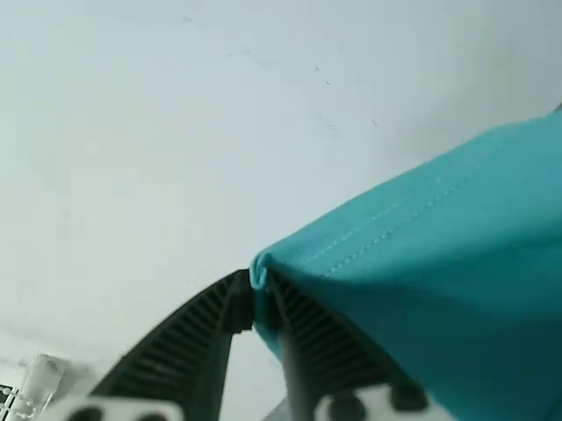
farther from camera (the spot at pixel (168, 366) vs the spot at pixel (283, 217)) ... The spot at pixel (283, 217).
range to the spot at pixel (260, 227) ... 0.363 meters.
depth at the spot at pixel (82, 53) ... 0.283 meters.
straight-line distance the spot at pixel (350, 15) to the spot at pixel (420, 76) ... 0.075 meters.
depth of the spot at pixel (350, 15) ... 0.291 meters.
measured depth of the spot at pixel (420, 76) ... 0.319 meters.
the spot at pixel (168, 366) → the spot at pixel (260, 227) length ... 0.276 meters.
